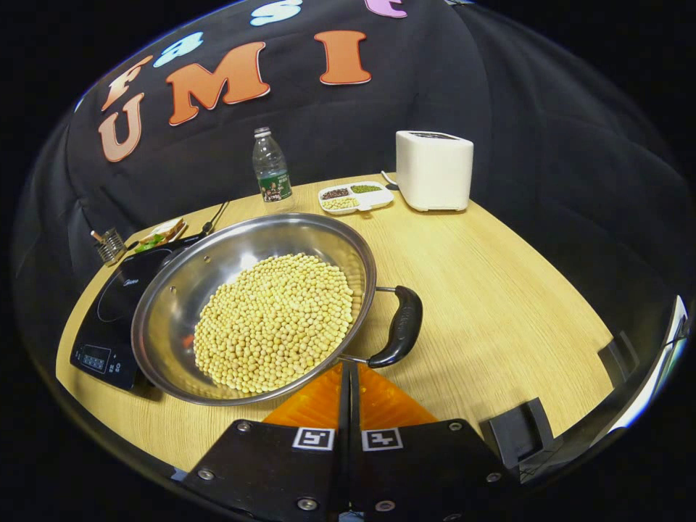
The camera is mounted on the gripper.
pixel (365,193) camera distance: 501 mm
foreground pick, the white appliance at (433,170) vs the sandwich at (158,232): the white appliance
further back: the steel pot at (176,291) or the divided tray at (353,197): the divided tray
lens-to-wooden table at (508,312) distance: 221 mm
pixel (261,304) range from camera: 251 mm
